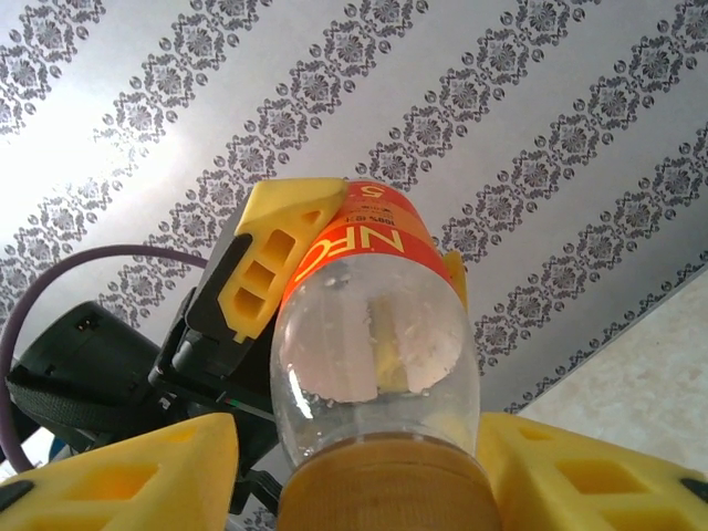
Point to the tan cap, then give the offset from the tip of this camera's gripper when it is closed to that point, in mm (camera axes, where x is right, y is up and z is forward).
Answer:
(387, 487), offset (4, 2, -28)

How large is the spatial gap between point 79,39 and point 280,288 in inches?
21.70

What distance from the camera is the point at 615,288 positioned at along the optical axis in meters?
0.584

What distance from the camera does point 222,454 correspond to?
86 millimetres

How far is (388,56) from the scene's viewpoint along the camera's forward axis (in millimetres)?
511

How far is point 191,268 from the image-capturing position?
0.593m

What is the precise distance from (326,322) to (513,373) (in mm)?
590

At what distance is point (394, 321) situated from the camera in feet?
0.320

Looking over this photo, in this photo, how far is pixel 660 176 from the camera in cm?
54.1

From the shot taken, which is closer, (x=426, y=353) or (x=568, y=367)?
(x=426, y=353)

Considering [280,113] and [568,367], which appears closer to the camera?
[280,113]

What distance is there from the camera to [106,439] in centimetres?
21.7

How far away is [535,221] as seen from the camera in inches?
22.11

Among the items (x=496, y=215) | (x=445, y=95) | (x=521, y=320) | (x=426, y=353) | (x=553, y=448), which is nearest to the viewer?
(x=553, y=448)

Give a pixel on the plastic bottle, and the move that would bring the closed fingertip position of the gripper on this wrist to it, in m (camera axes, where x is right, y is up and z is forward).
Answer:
(371, 332), offset (0.003, 0.022, 0.002)

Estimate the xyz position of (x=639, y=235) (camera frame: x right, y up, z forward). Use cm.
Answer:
(37.3, 4.6, 56.3)

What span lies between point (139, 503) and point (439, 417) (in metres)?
0.053

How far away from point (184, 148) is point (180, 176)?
35mm

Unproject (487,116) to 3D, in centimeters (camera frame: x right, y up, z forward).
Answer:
(16.2, 18.7, 52.7)
